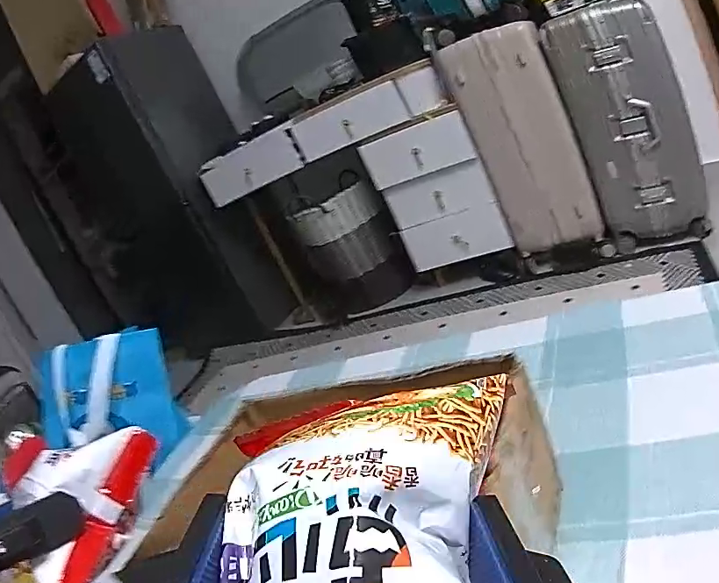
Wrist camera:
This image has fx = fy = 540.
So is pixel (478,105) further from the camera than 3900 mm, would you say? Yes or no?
no

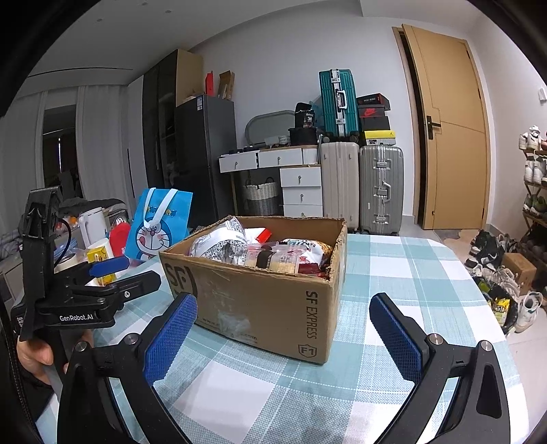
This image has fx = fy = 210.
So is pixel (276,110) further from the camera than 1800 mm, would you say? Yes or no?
yes

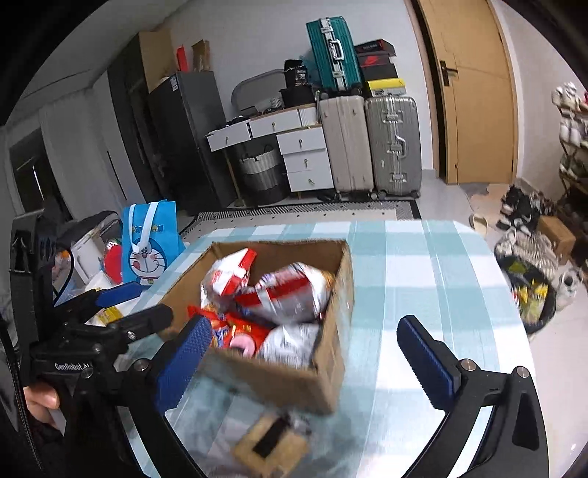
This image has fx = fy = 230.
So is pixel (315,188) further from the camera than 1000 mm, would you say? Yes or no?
yes

